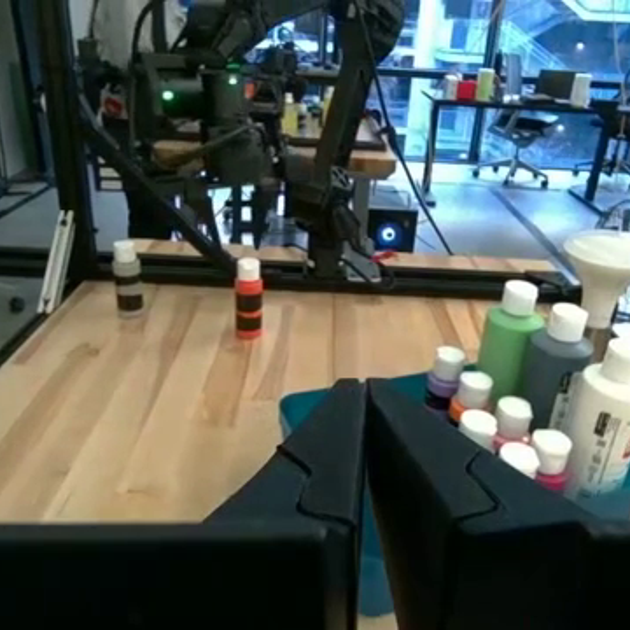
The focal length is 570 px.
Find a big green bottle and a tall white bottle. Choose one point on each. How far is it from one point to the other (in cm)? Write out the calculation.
Big green bottle: pixel (511, 322), depth ≈ 48.2 cm
Tall white bottle: pixel (613, 396), depth ≈ 39.3 cm
Gap across the image ≈ 6.4 cm
Depth gap = 48.2 - 39.3 = 8.9 cm
Distance = √(gap across the image² + depth gap²) = √(6.4² + 8.9²) = 11.0 cm
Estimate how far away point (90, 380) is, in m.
0.613
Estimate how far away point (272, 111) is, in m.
1.723
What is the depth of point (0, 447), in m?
0.512
